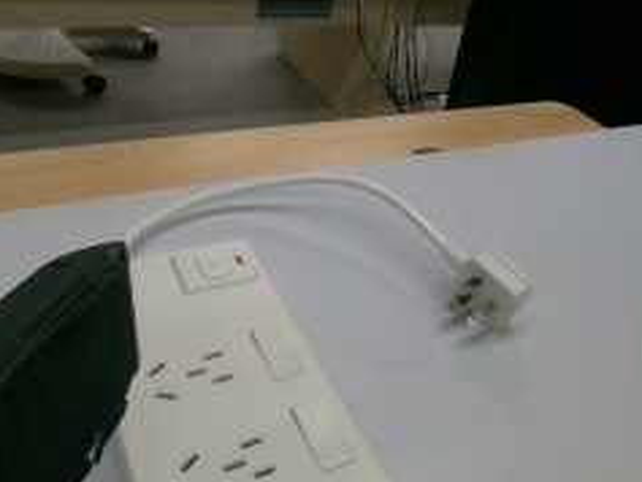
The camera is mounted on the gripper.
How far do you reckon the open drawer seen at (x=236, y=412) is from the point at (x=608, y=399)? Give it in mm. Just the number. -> open drawer not visible
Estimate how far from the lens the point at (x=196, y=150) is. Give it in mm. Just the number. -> 455
